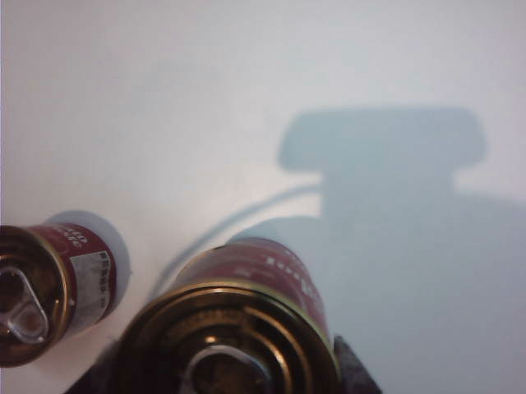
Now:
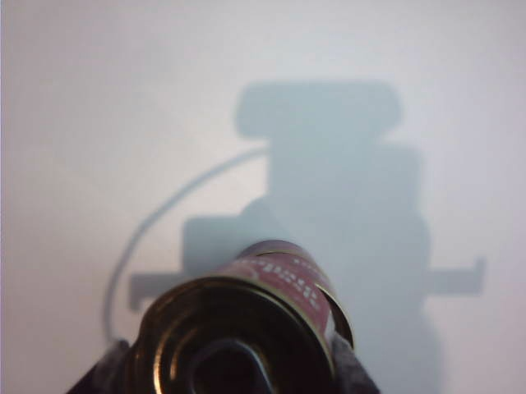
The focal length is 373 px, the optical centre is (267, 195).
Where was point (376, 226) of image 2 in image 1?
[442, 214]
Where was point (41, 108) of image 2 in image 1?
[62, 67]
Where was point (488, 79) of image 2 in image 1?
out of view
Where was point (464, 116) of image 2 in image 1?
out of view
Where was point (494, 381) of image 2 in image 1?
out of view
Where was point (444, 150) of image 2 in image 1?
out of view
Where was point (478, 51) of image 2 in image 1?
out of view
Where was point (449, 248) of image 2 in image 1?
out of view
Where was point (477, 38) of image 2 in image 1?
out of view
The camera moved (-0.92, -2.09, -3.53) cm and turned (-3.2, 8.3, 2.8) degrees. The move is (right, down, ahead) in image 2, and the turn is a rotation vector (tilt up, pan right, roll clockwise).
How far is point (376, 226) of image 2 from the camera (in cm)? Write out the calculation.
Same point in image 1: (442, 214)
Lens distortion: small
With the camera's turn undone = (442, 214) rotated by (3.2, -8.3, -2.8) degrees = (380, 186)
Disparity in y = 186 - 226 = -40 px
Pixels from centre = 186 - 195 = -9 px
Depth = (focal length × move down - pixels from centre × move ahead) / disparity = (373 × (-2.09) - (-9) × (-3.53)) / (-40) = (-779.57 - 31.77) / (-40) = -811.34 / (-40) = 20.3 cm
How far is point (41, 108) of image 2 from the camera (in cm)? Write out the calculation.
Same point in image 1: (62, 67)
Lens distortion: small
With the camera's turn undone = (62, 67) rotated by (3.2, -8.3, -2.8) degrees = (-28, 42)
Disparity in x = -28 - 41 = -69 px
Pixels from centre = -28 - 267 = -295 px
Depth = (focal length × move right - pixels from centre × move ahead) / disparity = (373 × (-0.92) - (-295) × (-3.53)) / (-69) = (-343.16 - 1041.35) / (-69) = -1384.51 / (-69) = 20.1 cm
